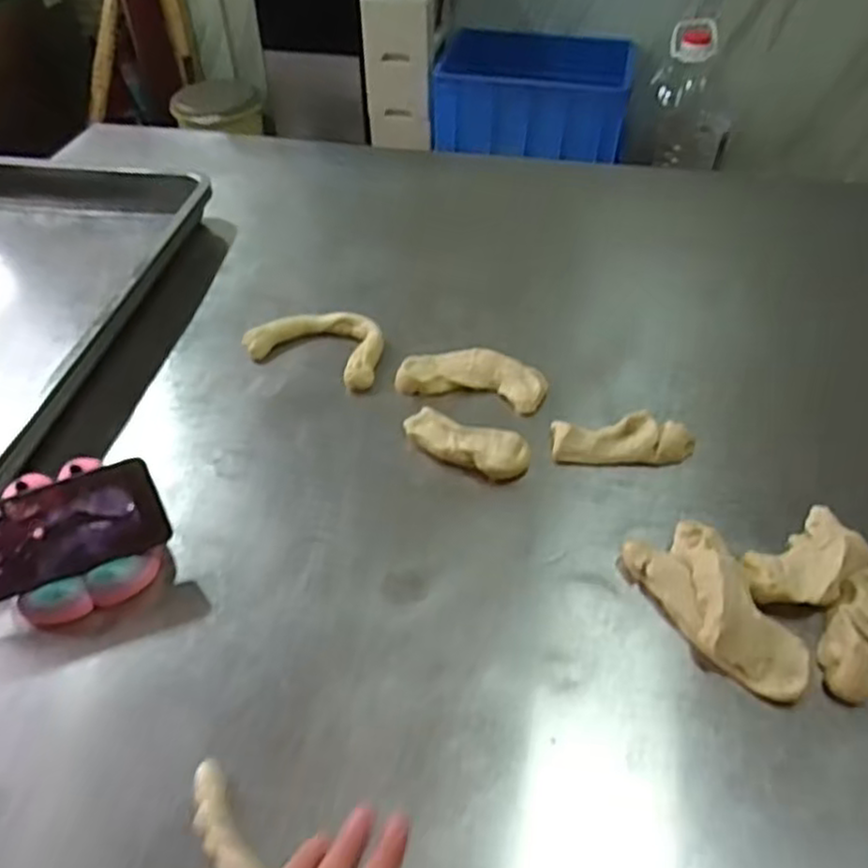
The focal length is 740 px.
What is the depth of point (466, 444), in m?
0.672
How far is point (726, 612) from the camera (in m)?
0.532
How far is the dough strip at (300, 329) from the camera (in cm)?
80.4
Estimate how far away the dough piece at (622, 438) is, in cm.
68.1
